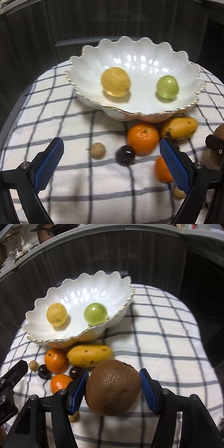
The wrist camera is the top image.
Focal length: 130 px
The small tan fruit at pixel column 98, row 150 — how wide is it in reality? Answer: I'd put it at 2.5 centimeters.
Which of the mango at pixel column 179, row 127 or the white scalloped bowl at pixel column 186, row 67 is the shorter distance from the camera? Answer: The mango, I think.
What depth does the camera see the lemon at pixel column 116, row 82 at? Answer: 22.8 centimeters or so.
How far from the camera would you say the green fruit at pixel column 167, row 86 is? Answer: 22.8 centimeters from the camera.
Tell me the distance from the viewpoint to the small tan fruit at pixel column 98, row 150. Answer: The small tan fruit at pixel column 98, row 150 sits about 17.5 centimeters away.
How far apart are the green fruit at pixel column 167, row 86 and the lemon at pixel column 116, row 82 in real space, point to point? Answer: It comes to 9.8 centimeters.
